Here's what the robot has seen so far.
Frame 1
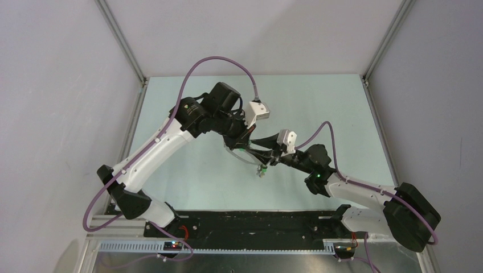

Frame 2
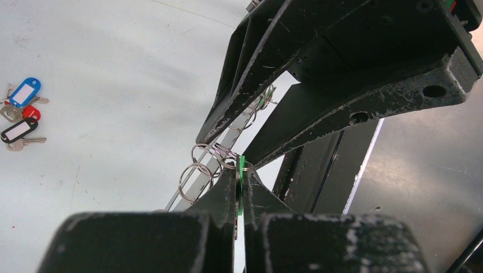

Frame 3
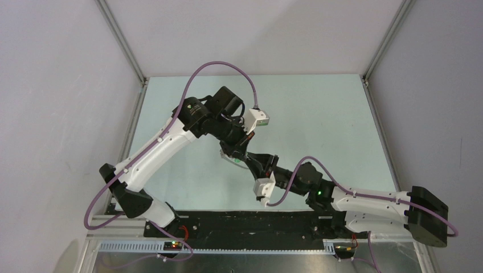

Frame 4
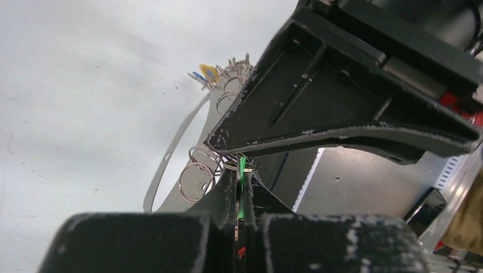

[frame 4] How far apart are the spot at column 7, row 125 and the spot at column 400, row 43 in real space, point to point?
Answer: roughly 0.434 meters
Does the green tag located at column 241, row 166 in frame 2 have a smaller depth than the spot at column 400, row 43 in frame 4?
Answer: no
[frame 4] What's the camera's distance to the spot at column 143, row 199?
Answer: roughly 0.400 meters
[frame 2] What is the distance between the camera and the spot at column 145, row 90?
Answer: roughly 0.383 meters
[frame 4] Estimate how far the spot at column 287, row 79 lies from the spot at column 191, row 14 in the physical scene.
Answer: roughly 0.277 meters
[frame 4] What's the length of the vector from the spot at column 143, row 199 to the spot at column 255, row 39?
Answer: roughly 0.308 meters
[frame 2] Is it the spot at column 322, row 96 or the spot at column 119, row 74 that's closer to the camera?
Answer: the spot at column 322, row 96
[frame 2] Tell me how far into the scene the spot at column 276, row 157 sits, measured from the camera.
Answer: roughly 0.149 meters
